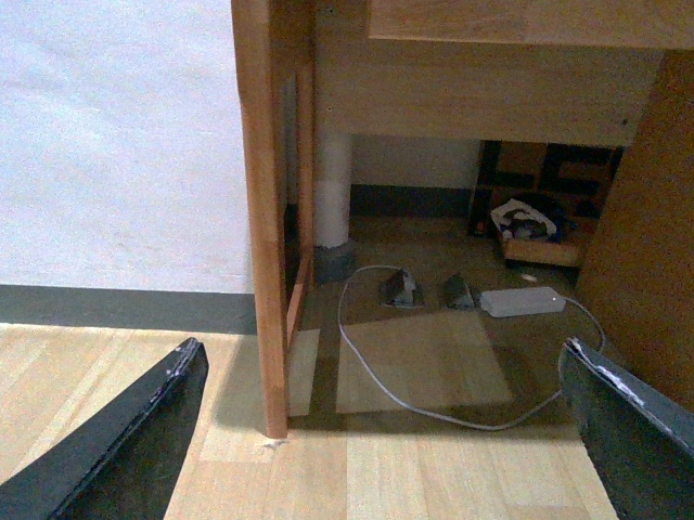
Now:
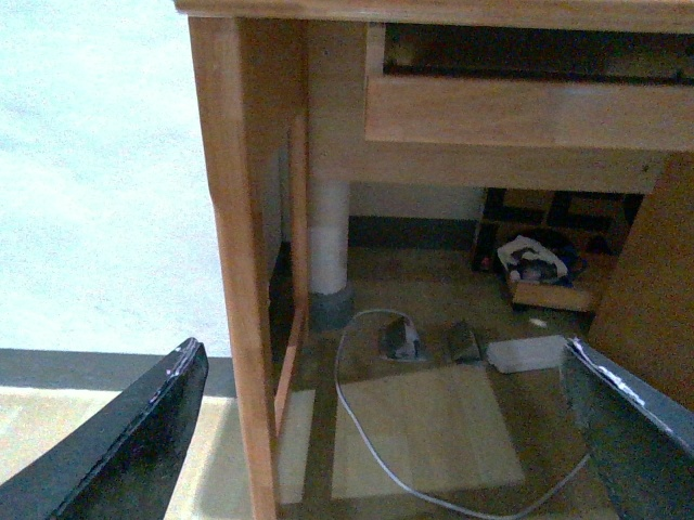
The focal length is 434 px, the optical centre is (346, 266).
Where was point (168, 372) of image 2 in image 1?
on the gripper
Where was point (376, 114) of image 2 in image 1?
moved
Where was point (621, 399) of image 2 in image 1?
on the gripper
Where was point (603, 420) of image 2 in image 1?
on the gripper
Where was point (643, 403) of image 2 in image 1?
on the gripper
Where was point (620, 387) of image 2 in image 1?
on the gripper
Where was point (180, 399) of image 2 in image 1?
on the gripper
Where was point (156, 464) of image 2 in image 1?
on the gripper
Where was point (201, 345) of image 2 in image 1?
on the gripper
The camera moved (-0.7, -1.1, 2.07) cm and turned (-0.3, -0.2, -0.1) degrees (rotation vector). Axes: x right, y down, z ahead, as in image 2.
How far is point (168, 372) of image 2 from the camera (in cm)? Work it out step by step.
In image 1: it moves with the camera, so can't triangulate
Depth ≈ 8.5 cm
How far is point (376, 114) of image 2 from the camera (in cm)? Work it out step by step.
In image 1: it moved, so can't triangulate
Depth ≈ 34.8 cm
